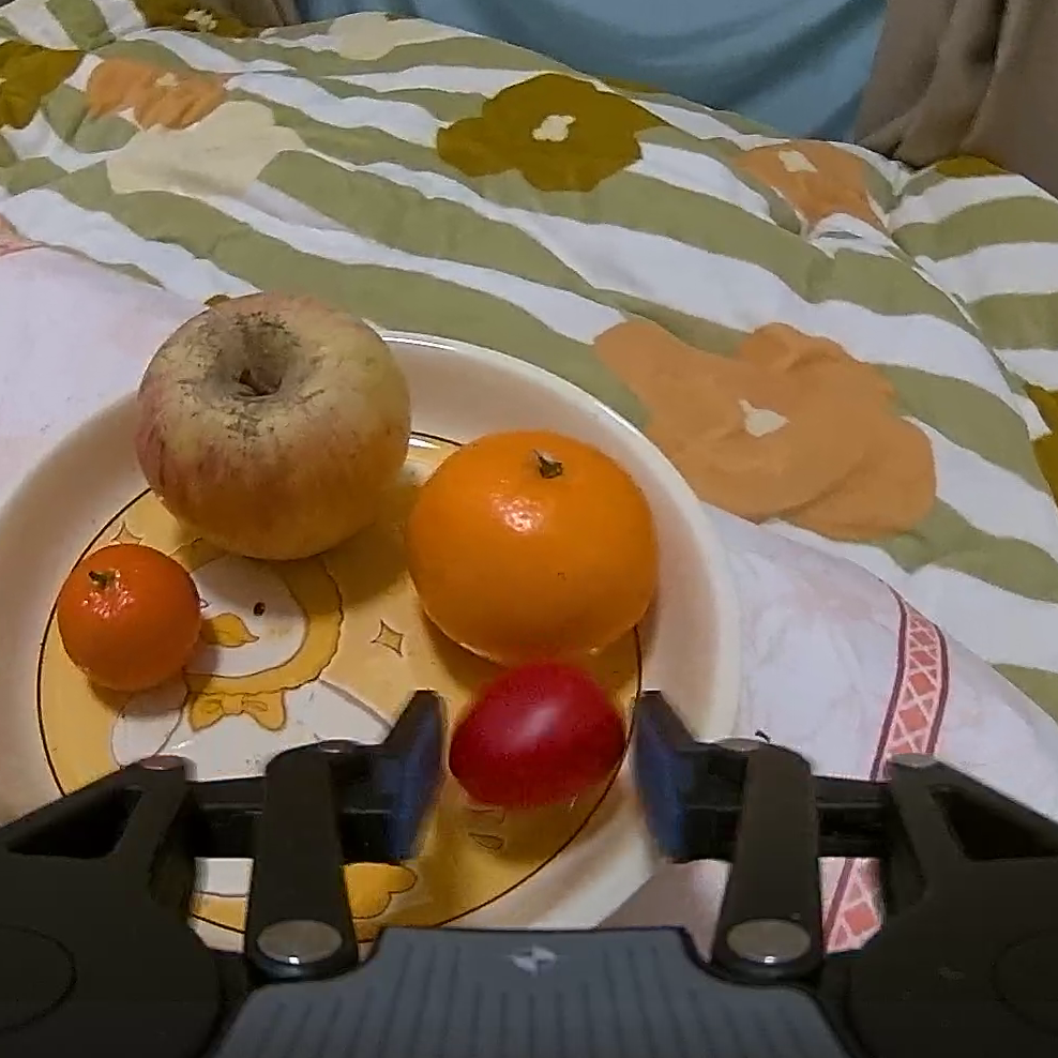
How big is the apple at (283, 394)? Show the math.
True span: about 6.7 cm
Endpoints: (220, 546), (322, 303)
Apparent span = sqrt((322 - 220)^2 + (546 - 303)^2) = 264 px
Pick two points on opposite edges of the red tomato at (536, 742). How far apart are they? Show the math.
True span: about 2.7 cm
Endpoints: (523, 666), (547, 805)
Apparent span = sqrt((547 - 523)^2 + (805 - 666)^2) = 141 px
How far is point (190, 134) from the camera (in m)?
0.84
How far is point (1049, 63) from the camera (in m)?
0.74
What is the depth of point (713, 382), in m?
0.60
